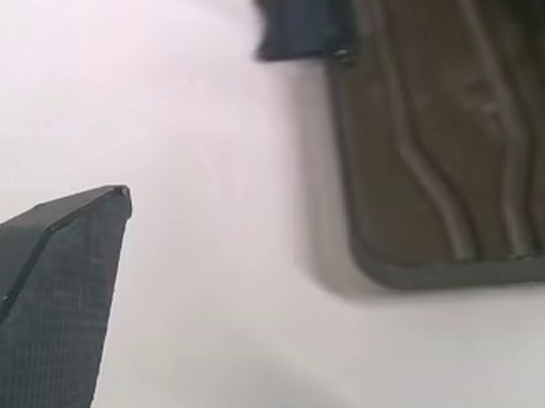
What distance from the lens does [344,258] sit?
16.9cm

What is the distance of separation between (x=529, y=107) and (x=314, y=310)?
3.46 inches

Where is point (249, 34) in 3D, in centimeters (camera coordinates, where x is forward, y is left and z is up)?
(21.8, 0.8, 5.7)

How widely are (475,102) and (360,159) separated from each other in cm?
4.1

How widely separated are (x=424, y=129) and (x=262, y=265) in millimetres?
60

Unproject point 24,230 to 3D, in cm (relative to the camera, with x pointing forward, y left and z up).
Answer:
(7.6, 2.8, -0.3)

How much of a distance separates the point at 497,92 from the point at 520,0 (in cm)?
4.5

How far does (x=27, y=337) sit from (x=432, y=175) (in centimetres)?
12.7

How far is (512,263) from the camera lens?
0.515 ft

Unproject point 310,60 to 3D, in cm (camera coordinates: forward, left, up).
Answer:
(20.9, -1.2, 4.6)

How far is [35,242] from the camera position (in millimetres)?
74

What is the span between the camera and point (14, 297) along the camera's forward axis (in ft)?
0.22

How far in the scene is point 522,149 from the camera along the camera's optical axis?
0.18 meters

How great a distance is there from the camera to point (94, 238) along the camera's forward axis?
88 millimetres

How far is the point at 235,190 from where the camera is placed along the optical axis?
0.18 meters

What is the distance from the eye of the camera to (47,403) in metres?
0.07

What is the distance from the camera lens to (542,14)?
0.21m

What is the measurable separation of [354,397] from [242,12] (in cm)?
13.6
